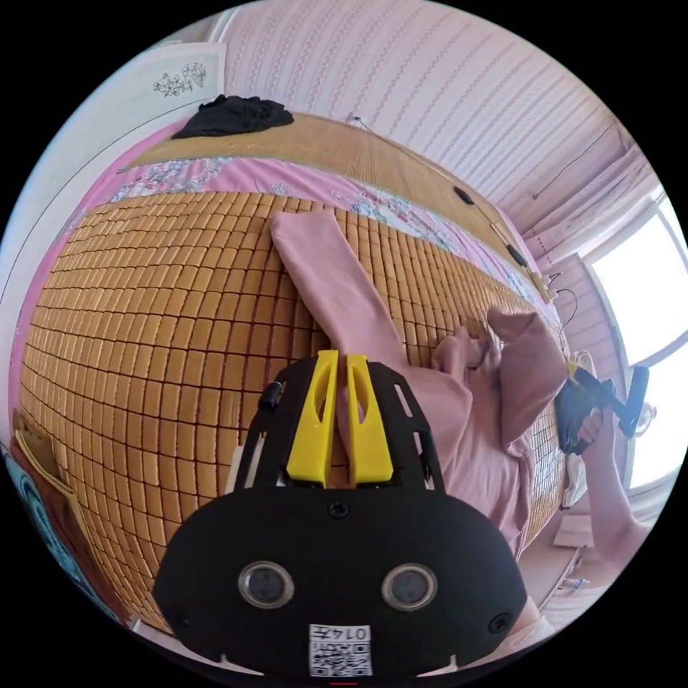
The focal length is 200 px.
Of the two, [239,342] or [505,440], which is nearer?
[239,342]

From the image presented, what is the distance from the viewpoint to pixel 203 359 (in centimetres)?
18.3

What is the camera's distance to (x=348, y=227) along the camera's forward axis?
32.6 centimetres

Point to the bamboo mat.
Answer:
(159, 322)

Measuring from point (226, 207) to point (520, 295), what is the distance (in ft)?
2.996

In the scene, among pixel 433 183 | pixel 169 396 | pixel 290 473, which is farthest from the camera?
pixel 433 183

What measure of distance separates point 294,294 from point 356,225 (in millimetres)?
208

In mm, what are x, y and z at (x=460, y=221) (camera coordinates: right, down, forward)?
(405, -466, 568)

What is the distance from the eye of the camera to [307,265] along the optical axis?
0.250m

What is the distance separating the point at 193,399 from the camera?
0.552ft

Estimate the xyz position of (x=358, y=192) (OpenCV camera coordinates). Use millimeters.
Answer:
(26, -378, 394)

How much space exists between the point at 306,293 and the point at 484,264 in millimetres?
580

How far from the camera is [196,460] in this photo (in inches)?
5.94

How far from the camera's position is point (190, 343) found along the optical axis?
0.183 m

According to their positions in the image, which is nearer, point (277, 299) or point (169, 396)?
point (169, 396)

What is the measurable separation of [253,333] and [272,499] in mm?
195

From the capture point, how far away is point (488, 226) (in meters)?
0.709

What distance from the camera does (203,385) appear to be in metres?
0.176
